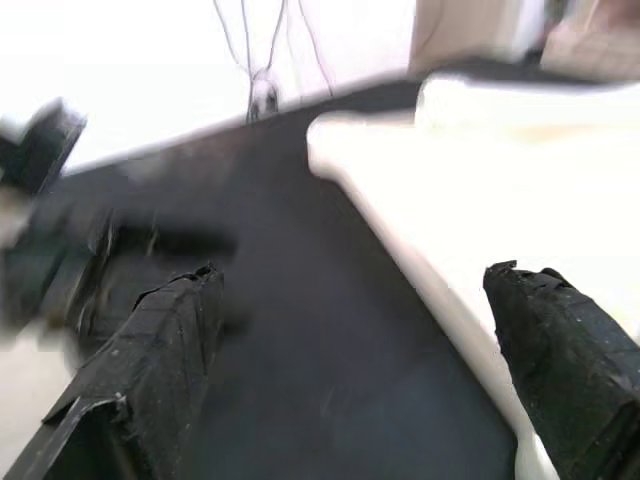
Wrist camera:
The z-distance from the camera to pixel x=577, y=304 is 76 millimetres.
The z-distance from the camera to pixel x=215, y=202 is 361 millimetres.
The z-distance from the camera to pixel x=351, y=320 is 257 millimetres.
